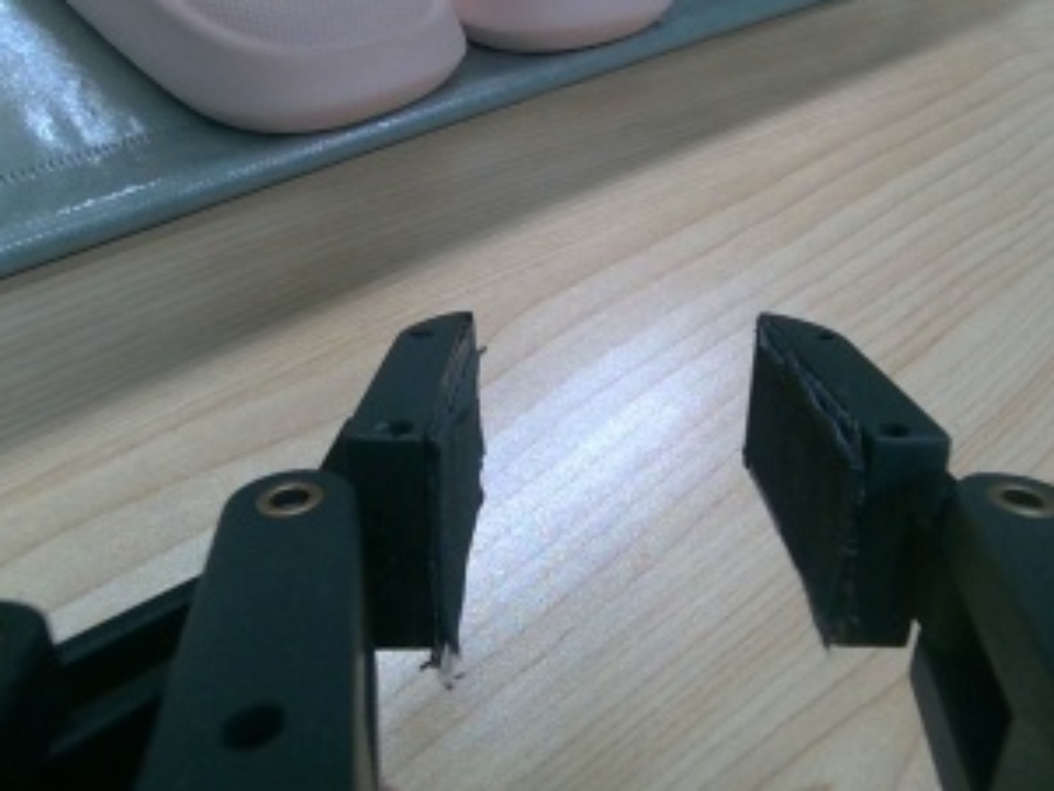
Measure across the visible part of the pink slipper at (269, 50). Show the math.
Physical span ≈ 9.1 cm
Endpoints: (120, 50), (463, 50)
Span in pixels = 463 - 120 = 343 px
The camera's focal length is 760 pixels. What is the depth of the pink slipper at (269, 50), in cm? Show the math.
Depth = focal length * physical span / span in pixels = 760 * 9.1 / 343 = 20.2 cm
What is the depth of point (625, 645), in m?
0.159
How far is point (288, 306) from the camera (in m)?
0.188
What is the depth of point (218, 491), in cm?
15.9
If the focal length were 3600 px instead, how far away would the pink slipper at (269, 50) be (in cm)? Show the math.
Depth = focal length * physical span / span in pixels = 3600 * 9.1 / 343 = 95.5 cm
